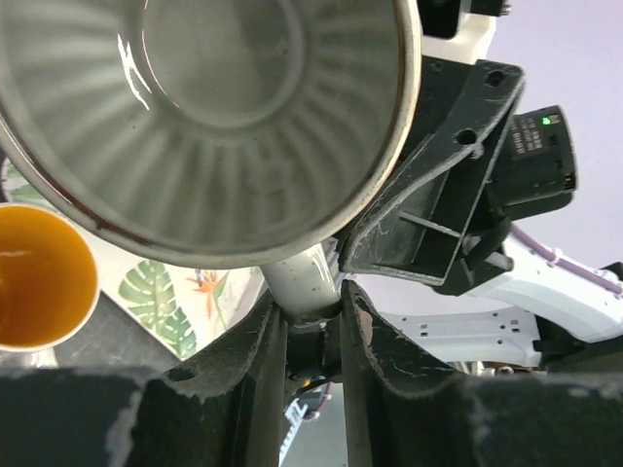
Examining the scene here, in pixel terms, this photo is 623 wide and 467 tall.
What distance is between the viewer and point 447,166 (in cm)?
16.3

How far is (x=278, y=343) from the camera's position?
0.289 ft

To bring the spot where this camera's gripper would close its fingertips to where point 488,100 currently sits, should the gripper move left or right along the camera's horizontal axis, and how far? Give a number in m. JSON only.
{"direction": "right", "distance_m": 0.074}

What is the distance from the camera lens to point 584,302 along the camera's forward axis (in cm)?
37.7

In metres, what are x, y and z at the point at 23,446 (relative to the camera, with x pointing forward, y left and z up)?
(0.031, 0.021, -0.016)

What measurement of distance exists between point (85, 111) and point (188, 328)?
407 millimetres

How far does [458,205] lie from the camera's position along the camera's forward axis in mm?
190

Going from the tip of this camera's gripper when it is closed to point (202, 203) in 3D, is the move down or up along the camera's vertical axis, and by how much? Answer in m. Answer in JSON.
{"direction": "up", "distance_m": 0.027}

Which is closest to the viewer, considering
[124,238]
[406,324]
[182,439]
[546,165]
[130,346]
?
[182,439]

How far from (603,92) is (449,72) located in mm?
556

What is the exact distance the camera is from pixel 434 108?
0.20 m

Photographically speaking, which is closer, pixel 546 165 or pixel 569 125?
pixel 546 165

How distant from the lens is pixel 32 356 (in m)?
0.24

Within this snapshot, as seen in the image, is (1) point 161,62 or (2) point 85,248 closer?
(1) point 161,62

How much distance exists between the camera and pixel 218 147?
114mm

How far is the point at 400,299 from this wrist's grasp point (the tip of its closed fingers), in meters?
0.77

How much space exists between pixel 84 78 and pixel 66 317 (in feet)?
0.70

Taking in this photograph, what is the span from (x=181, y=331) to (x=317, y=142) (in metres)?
0.41

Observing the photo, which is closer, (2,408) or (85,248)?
(2,408)

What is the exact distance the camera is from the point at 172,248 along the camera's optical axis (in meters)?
0.10

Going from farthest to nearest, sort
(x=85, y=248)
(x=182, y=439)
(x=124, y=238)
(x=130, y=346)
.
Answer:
1. (x=130, y=346)
2. (x=85, y=248)
3. (x=124, y=238)
4. (x=182, y=439)

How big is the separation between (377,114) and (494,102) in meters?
0.11

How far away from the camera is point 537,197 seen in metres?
0.26

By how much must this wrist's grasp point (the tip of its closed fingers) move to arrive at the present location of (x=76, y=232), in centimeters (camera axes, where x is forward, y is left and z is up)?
(12.3, 15.2, 2.0)

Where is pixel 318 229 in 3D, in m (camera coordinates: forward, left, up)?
(0.096, -0.002, 0.001)

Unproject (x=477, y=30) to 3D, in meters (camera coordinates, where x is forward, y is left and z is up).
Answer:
(0.211, -0.084, 0.103)

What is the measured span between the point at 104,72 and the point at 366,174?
2.75 inches
